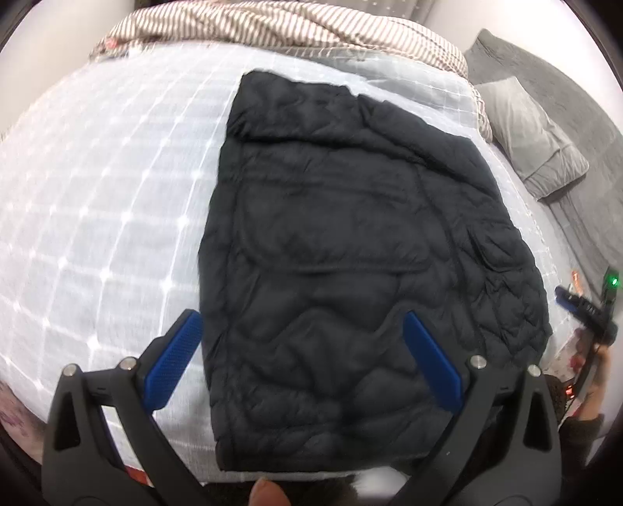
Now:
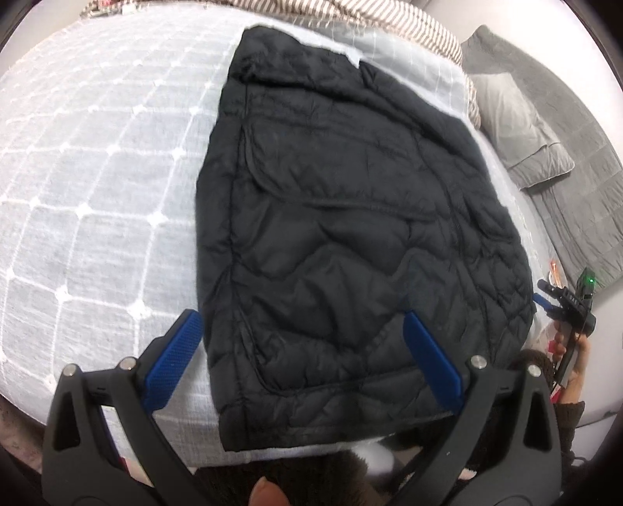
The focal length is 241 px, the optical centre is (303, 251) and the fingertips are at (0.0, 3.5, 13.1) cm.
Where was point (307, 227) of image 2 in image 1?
[291, 296]
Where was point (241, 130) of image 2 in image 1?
[235, 198]
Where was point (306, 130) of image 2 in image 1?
[298, 189]
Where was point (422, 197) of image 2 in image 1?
[415, 246]
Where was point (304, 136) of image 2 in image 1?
[293, 199]
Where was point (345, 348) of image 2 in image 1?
[324, 397]
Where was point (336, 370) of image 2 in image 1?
[315, 415]
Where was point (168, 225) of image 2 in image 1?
[177, 291]
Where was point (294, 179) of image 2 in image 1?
[282, 247]
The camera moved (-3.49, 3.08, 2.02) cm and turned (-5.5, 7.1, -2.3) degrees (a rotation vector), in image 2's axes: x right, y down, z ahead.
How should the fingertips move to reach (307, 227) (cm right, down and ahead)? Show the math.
Match in image 1: (291, 296)
Lens distortion: small
With the camera's turn undone = (291, 296) rotated by (5.5, -7.1, 2.3) degrees = (260, 272)
Disparity in x = 260 - 307 = -47 px
Pixels from centre = 260 - 303 = -43 px
Depth = (focal length · move right - pixels from centre · move ahead) / disparity = (241 · (-3.49) - (-43) · 2.02) / (-47) = (-841.09 - (-86.86)) / (-47) = -754.23 / (-47) = 16.0 cm
Right of the camera = (x - centre x) · depth / focal length = (307 - 303) · 16.0 / 241 = 0.3 cm
Down from the camera = (y - centre y) · depth / focal length = (227 - 251) · 16.0 / 241 = -1.6 cm
From the fingertips = (right, down, depth) - fingertips = (0.3, -1.6, 16.0) - (0.0, 3.5, 13.1) = (0.3, -5.1, 2.9) cm
Would closing now pinch that exact spot? no
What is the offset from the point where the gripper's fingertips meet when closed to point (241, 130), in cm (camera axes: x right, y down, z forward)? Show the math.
Match in image 1: (235, 198)
Lens distortion: too large to triangulate
Depth ≈ 18.8 cm
Right of the camera ≈ -5.4 cm
Down from the camera ≈ -10.7 cm
From the fingertips = (right, down, depth) - fingertips = (-5.4, -10.7, 18.8) - (0.0, 3.5, 13.1) = (-5.4, -14.2, 5.7) cm
Would closing now pinch that exact spot? no
